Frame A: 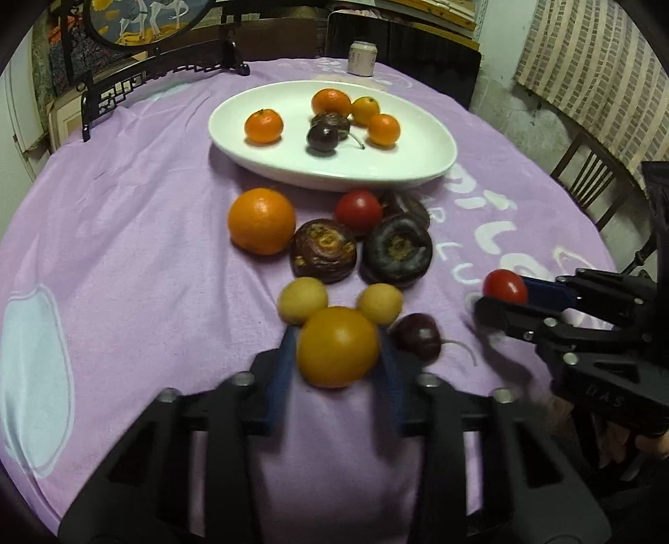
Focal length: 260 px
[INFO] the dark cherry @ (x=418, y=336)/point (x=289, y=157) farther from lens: Point (x=289, y=157).
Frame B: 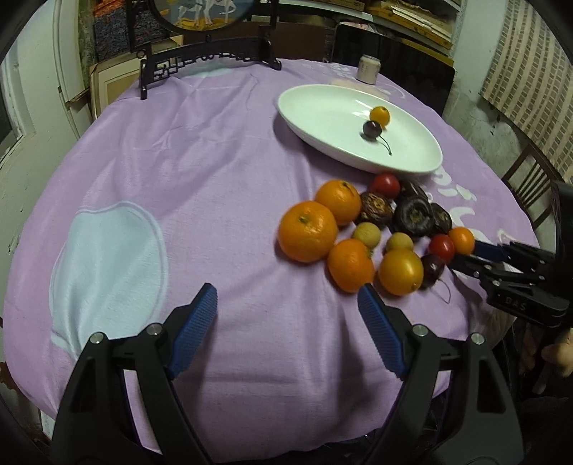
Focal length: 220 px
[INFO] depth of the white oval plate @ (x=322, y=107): 0.329 m.
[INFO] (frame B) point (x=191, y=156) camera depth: 0.227 m.
